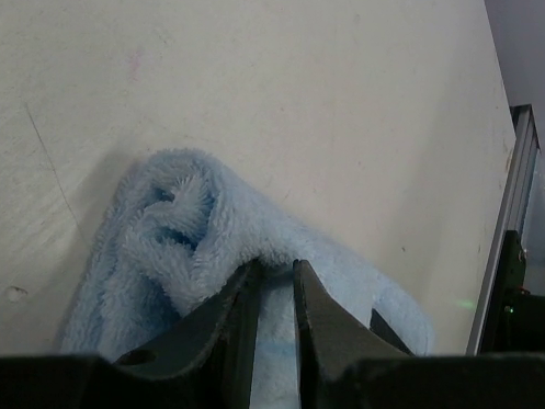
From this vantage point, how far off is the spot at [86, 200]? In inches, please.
4.9
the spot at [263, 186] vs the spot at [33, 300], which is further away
spot at [263, 186]
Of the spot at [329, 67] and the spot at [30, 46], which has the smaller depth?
spot at [30, 46]
